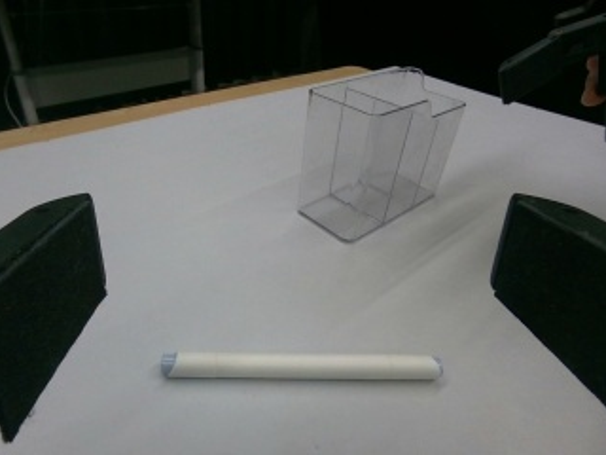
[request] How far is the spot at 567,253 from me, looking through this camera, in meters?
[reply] 0.069 m or so.
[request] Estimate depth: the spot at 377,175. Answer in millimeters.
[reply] Close to 297 mm.
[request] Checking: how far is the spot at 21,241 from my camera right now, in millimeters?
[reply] 65 mm.
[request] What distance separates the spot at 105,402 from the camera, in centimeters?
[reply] Roughly 19.8 cm.
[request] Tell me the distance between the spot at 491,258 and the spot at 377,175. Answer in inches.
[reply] Best guess: 4.4 in.
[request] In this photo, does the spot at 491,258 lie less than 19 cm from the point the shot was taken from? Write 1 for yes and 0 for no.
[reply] 0
